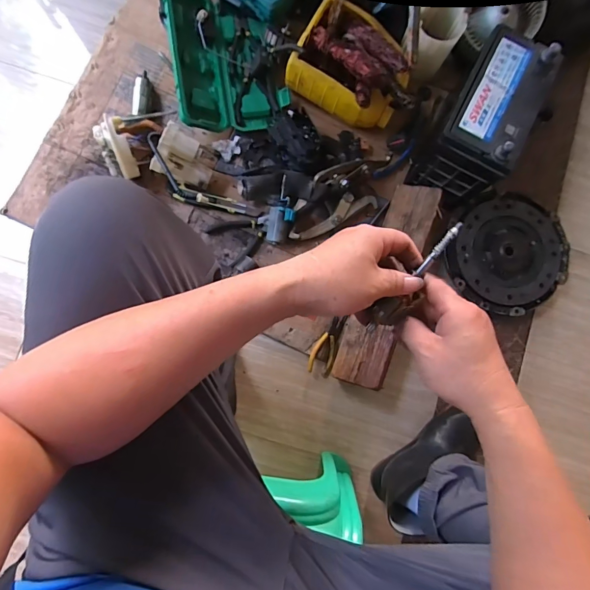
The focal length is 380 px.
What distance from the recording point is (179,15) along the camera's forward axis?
73.6 cm

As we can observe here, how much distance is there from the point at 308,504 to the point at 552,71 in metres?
0.79

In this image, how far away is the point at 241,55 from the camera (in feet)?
2.57

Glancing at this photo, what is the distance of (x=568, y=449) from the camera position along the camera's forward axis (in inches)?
31.46

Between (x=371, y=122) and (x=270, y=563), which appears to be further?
(x=371, y=122)

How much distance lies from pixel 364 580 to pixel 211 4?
100.8cm

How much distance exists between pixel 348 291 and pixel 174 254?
0.17 meters

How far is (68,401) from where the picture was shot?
0.813 ft

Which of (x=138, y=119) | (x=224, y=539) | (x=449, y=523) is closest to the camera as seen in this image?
(x=224, y=539)

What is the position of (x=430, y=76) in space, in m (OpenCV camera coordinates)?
(0.284, -0.459, 0.791)

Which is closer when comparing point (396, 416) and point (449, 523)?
point (449, 523)

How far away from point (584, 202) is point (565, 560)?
0.86 metres

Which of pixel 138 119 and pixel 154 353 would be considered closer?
pixel 154 353

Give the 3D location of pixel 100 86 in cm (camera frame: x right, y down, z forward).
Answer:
(-40.0, -43.0, 77.5)

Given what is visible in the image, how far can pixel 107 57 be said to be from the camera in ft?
2.55

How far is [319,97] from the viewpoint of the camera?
74.2 cm

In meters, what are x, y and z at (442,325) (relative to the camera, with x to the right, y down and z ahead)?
(0.128, 0.026, 0.325)

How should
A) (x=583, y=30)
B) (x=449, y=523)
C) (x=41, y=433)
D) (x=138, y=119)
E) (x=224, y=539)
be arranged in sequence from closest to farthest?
1. (x=41, y=433)
2. (x=224, y=539)
3. (x=449, y=523)
4. (x=138, y=119)
5. (x=583, y=30)

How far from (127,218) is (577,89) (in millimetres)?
1049

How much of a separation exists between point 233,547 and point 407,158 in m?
0.74

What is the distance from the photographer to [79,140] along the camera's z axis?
76.2cm

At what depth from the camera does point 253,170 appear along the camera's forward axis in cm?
75.4

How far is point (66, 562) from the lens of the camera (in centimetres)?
32.7
